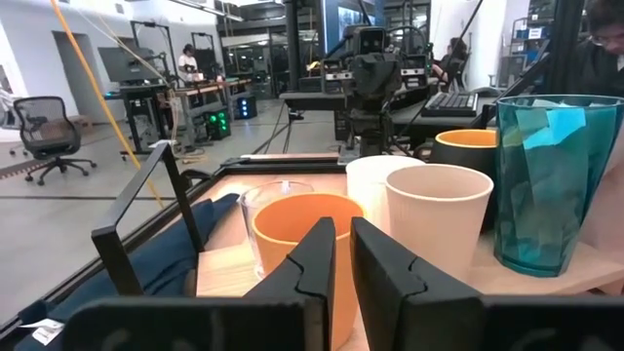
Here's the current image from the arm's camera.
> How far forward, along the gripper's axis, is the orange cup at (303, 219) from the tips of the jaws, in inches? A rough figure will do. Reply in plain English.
The orange cup at (303, 219) lies ahead of the gripper tips, along the gripper axis, by 5 inches.
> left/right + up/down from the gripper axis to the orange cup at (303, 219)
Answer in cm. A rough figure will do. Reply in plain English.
The in-plane displacement from the gripper axis to the orange cup at (303, 219) amounts to 2 centimetres to the left and 6 centimetres down.
